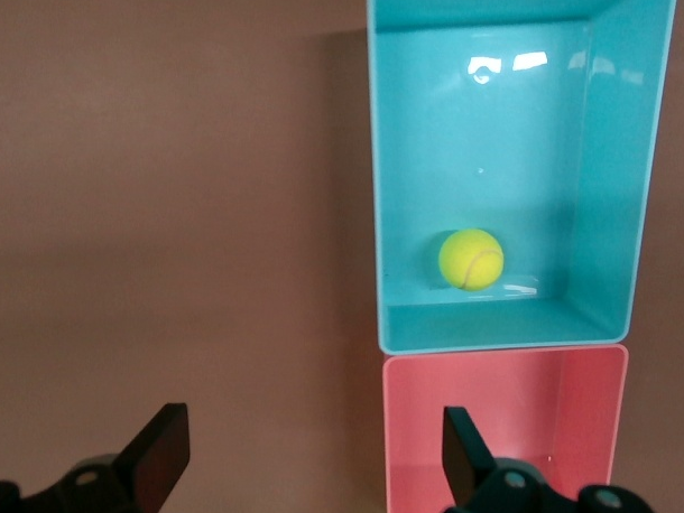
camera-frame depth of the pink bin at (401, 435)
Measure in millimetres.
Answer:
Roughly 551 mm
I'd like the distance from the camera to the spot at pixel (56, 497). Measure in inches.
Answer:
Roughly 4.0 in
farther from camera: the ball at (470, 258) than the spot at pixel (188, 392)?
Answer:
No
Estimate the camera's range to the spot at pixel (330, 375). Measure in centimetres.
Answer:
Roughly 53.3 cm
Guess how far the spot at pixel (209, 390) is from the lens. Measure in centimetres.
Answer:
Roughly 53.7 cm
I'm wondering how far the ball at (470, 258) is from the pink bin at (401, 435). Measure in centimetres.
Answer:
Roughly 26.0 cm
